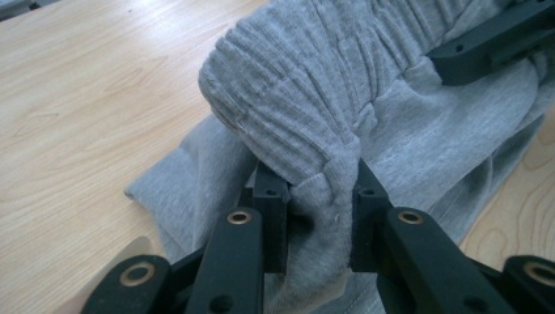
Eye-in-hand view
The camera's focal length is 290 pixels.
The distance between the lens and pixel (182, 17) is 29.9 centimeters.
The distance between the lens and pixel (416, 226) is 6.6 centimeters.
The distance between the lens and pixel (427, 50) is 10.9 centimeters.
The distance between the lens and pixel (43, 209) is 17.2 centimeters.
The distance between the lens and pixel (395, 220) is 6.8 centimeters.
The distance between the lens and pixel (433, 39) is 10.7 centimeters.
The range from the camera to pixel (47, 198) is 17.7 centimeters.
